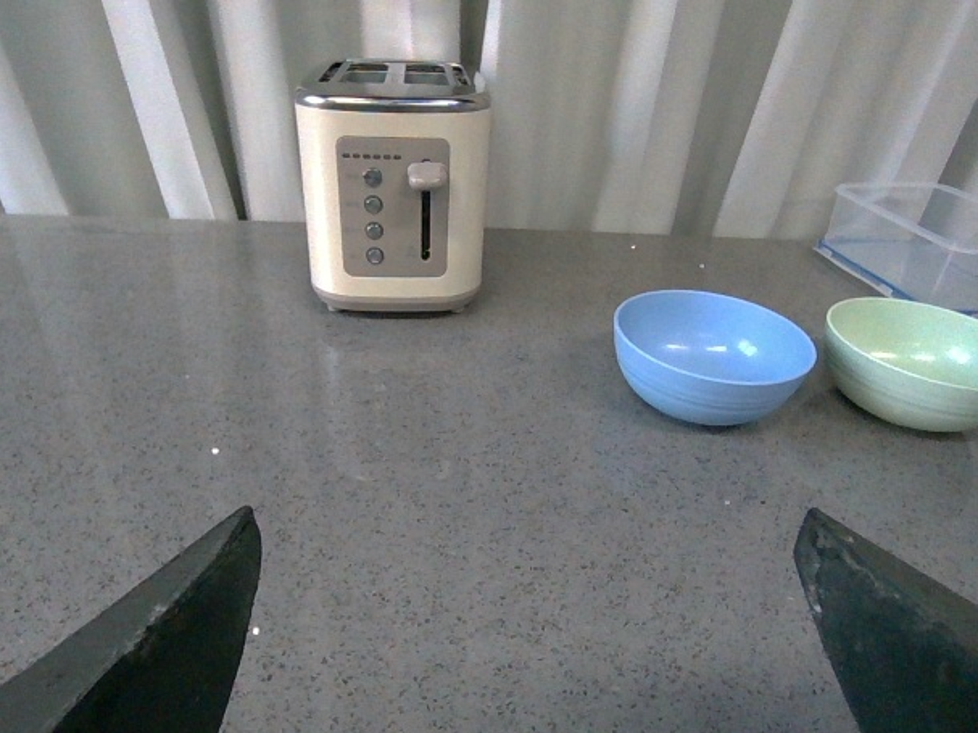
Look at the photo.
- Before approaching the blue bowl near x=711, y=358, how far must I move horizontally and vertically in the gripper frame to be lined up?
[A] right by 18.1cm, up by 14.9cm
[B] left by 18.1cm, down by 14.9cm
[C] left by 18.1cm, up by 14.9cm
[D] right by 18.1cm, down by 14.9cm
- [D]
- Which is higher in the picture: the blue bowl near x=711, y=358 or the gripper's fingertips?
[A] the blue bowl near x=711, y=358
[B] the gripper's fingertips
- [A]
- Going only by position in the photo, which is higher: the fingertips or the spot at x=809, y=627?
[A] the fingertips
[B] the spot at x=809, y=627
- [A]
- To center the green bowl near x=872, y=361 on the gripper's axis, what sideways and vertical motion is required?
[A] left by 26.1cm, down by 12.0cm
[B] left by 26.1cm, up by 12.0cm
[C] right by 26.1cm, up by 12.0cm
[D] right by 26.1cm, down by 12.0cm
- [D]
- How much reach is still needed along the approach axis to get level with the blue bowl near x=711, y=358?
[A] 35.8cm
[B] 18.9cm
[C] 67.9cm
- [A]
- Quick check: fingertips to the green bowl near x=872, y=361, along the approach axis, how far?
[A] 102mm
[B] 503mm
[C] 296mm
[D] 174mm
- [C]
